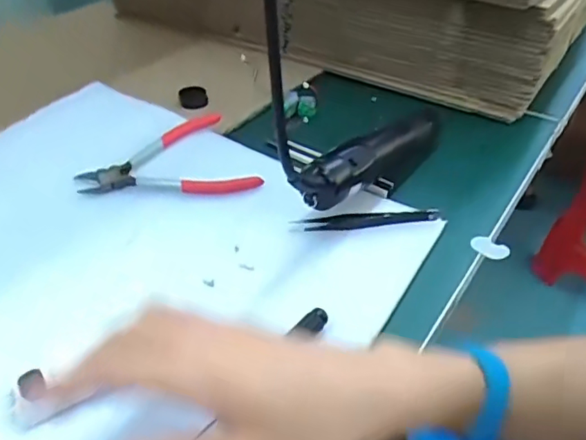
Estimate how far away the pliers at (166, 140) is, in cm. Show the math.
Opposite edges: (74, 177), (263, 183)
Real span across the view ~ 17.4 cm
Apparent span = sqrt((263 - 74)**2 + (183 - 177)**2) = 189 px
Focal length ~ 540 px
Depth = focal length * real span / apparent span = 540 * 17.4 / 189 = 49.7 cm
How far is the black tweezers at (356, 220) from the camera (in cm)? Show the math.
Opposite edges: (290, 223), (440, 215)
Real span across the view ~ 11.8 cm
Apparent span = sqrt((440 - 290)**2 + (223 - 215)**2) = 150 px
Depth = focal length * real span / apparent span = 540 * 11.8 / 150 = 42.5 cm
